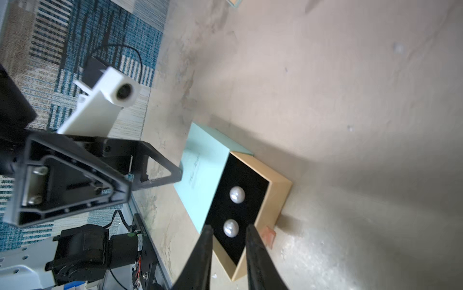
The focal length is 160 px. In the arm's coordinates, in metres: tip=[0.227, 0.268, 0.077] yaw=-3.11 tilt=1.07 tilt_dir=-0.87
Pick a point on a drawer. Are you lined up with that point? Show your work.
Drawer: pixel (275, 198)
Spot straight below the gripper: (290, 224)
Gap right in the image ≈ 0.002 m
Gap up in the image ≈ 0.019 m
Image right, in the arm's axes = (cos(yaw), sin(yaw)) = (cos(-3.11), sin(-3.11)) = (-1.000, -0.032)
Image up, in the arm's axes = (-sin(yaw), cos(yaw)) = (0.032, -1.000)
Move = gap right × image right + gap up × image up = 0.002 × (-1.000, -0.032) + 0.019 × (0.032, -1.000) = (-0.001, -0.019) m
New position = tip + move = (0.227, 0.268) + (-0.001, -0.019) = (0.226, 0.249) m
Length of the move = √((-0.001)² + (-0.019)²) = 0.019 m
Lined up (within 0.02 m)? 0.019 < 0.02, so yes
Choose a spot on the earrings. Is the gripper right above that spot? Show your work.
Earrings: pixel (237, 194)
Spot straight below the gripper: (290, 224)
Gap right in the image ≈ -0.028 m
Gap up in the image ≈ 0.022 m
Image right, in the arm's axes = (cos(yaw), sin(yaw)) = (cos(-3.11), sin(-3.11)) = (-1.000, -0.032)
Image up, in the arm's axes = (-sin(yaw), cos(yaw)) = (0.032, -1.000)
Move = gap right × image right + gap up × image up = -0.028 × (-1.000, -0.032) + 0.022 × (0.032, -1.000) = (0.029, -0.021) m
New position = tip + move = (0.227, 0.268) + (0.029, -0.021) = (0.256, 0.247) m
Length of the move = √(0.029² + (-0.021)²) = 0.036 m
Lined up (within 0.02 m)? 0.036 ≥ 0.02, so no
